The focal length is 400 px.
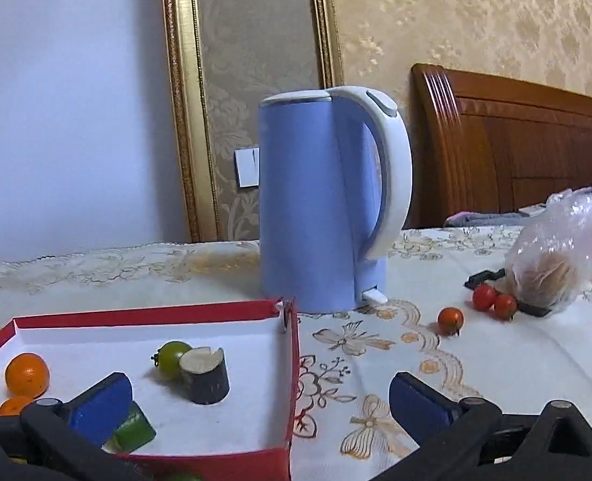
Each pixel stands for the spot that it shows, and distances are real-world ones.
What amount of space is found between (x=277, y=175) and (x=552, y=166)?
3.690ft

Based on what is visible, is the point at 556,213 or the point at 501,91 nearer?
the point at 556,213

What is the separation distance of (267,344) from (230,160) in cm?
64.3

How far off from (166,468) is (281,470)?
0.07 meters

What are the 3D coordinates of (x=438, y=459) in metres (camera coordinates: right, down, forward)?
(0.028, 0.040, 0.063)

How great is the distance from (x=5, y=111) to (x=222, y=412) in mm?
1020

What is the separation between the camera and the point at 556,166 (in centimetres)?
110.9

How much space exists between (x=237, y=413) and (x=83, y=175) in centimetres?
87.2

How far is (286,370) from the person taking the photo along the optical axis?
0.31 meters

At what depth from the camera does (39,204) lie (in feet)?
2.96

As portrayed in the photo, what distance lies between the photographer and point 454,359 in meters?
0.32

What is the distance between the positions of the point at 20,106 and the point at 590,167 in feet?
5.97

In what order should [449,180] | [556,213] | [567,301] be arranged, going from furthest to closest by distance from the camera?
1. [449,180]
2. [567,301]
3. [556,213]

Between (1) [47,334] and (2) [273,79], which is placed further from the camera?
(2) [273,79]

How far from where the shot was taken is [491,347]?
330mm

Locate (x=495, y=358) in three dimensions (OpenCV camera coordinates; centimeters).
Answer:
(17.9, 9.9, 31.3)

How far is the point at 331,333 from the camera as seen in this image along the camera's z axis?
378mm

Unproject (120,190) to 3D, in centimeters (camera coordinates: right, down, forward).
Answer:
(-44.7, -13.5, 95.4)

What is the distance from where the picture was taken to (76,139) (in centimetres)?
89.4

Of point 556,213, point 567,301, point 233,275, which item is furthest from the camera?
point 233,275

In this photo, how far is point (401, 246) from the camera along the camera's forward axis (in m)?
0.61

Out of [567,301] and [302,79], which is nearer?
[567,301]

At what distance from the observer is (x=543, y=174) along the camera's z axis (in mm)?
1094
